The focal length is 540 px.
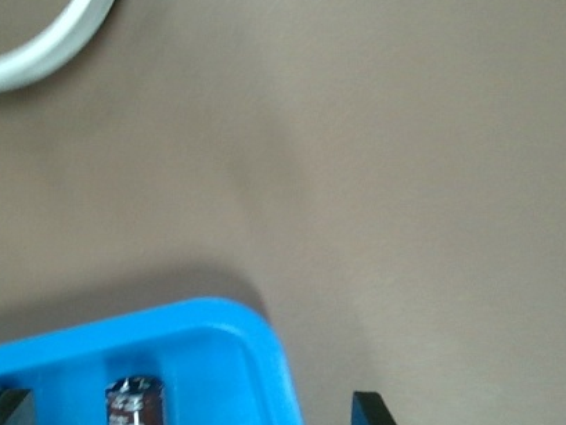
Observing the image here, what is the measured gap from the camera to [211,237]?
0.913ft

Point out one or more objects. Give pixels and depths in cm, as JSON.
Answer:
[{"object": "tray", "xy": [244, 378], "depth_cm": 28.0}]

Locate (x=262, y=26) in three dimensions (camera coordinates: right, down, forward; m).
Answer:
(-0.011, -0.093, 0.271)

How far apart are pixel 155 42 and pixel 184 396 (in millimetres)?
187

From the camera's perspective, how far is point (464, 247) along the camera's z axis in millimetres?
278

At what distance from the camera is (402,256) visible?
0.913 ft

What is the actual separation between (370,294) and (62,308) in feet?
0.539

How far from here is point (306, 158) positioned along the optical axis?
0.275m

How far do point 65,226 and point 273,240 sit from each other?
112 mm

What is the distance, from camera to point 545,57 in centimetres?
27.2

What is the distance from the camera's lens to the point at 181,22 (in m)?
0.271

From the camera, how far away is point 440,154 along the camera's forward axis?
0.275 m

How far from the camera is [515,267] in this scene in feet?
0.913

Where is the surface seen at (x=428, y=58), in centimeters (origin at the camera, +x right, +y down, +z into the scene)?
(7.1, -7.5, 27.2)

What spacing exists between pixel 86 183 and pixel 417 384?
0.662 ft
